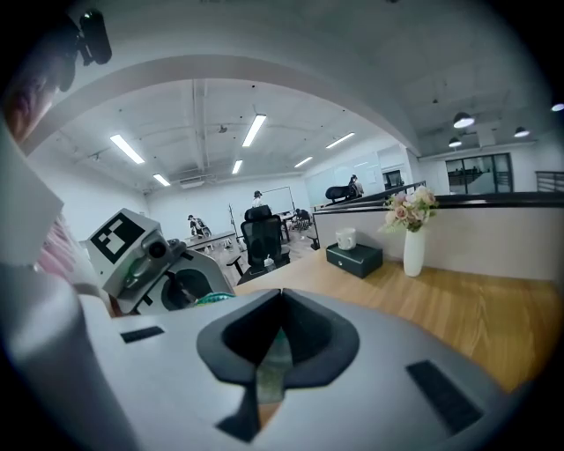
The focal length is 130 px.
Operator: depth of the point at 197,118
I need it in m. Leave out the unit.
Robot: 2.24
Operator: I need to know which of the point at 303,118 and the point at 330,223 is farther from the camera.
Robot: point at 303,118
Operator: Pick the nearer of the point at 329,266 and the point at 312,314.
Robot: point at 312,314
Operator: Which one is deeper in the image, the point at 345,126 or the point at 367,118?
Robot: point at 345,126
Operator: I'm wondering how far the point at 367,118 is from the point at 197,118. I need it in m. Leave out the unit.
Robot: 3.40
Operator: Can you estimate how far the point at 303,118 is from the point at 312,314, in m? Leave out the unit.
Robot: 4.59
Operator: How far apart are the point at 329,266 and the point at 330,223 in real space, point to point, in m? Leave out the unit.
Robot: 0.28
